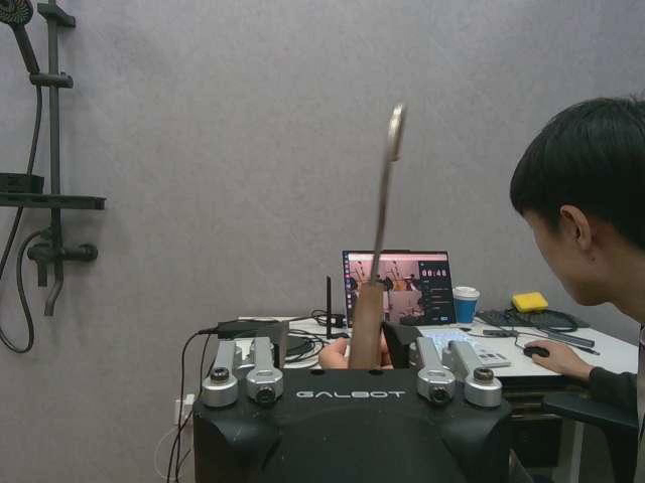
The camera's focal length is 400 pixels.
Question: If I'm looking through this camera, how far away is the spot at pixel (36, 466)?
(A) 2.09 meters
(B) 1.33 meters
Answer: (B)

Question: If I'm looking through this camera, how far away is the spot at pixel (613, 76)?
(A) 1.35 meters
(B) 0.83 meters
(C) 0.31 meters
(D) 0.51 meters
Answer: (A)

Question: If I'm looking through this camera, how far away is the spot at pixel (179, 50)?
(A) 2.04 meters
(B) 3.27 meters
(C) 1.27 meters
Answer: (C)

